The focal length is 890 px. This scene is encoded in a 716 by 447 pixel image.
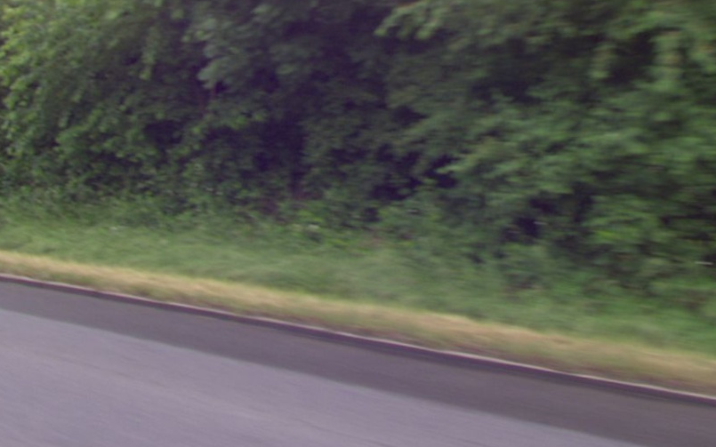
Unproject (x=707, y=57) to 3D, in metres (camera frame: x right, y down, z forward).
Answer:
(3.23, -1.54, 8.74)

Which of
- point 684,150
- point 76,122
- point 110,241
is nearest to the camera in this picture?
point 684,150

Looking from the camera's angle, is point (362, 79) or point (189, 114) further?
point (189, 114)

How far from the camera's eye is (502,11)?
11.0 m

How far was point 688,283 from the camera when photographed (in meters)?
9.15

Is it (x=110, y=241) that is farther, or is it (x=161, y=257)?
(x=110, y=241)

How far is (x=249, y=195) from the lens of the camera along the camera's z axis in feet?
48.9

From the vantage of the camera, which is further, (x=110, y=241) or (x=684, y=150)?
(x=110, y=241)

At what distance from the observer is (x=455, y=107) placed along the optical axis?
12.1 meters

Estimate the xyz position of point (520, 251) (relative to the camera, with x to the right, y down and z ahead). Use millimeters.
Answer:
(1827, 283, 10624)

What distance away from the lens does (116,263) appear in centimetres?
1165

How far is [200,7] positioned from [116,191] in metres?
4.16

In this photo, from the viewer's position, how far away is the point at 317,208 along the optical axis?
13.2m

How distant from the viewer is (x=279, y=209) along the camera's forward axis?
14.8m

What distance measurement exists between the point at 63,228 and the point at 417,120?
6446 millimetres

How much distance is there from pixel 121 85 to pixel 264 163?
3138 millimetres

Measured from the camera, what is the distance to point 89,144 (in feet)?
52.0

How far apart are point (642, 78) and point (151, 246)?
6383 mm

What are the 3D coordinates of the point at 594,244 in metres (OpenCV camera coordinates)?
(2.59, 0.21, 10.42)

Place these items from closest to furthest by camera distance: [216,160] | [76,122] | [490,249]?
[490,249], [216,160], [76,122]

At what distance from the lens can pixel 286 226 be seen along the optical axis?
45.4 feet

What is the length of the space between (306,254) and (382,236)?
1.69 metres

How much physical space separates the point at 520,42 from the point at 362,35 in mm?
3354
